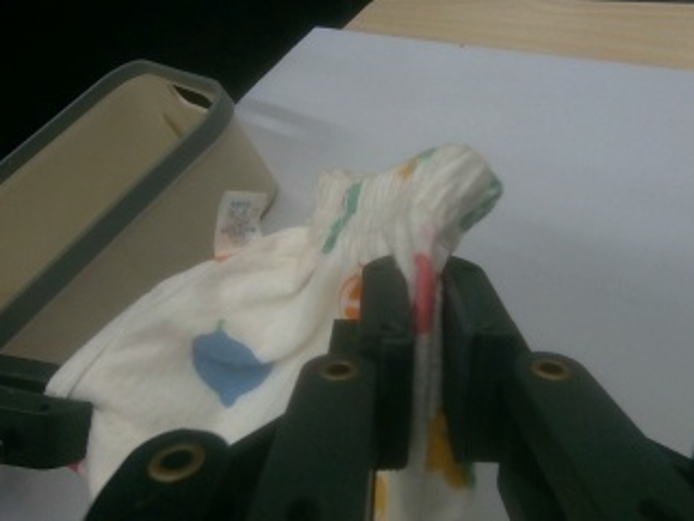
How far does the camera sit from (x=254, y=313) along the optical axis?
14.8 cm

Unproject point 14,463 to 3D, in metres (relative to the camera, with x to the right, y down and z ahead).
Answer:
(-0.094, 0.057, 0.139)

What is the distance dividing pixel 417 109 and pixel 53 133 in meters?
0.307

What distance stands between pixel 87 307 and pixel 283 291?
207 mm

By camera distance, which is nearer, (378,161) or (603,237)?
(603,237)

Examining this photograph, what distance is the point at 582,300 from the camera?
0.226 meters

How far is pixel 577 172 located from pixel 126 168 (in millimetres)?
396

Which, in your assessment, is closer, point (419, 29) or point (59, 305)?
point (59, 305)

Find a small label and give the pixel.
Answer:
(241,220)

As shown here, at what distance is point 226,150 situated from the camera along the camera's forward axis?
31.9cm

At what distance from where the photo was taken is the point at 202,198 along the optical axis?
322 mm

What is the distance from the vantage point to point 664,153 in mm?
252

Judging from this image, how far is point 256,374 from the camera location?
0.136 meters

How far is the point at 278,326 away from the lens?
0.138 meters

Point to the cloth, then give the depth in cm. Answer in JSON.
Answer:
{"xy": [428, 196], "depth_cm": 9.5}

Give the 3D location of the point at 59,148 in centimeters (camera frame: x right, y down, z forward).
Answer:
(-24.6, -9.6, 41.9)

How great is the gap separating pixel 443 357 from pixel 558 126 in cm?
26.3

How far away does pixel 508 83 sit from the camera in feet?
1.110

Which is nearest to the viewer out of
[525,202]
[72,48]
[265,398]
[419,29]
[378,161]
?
[265,398]
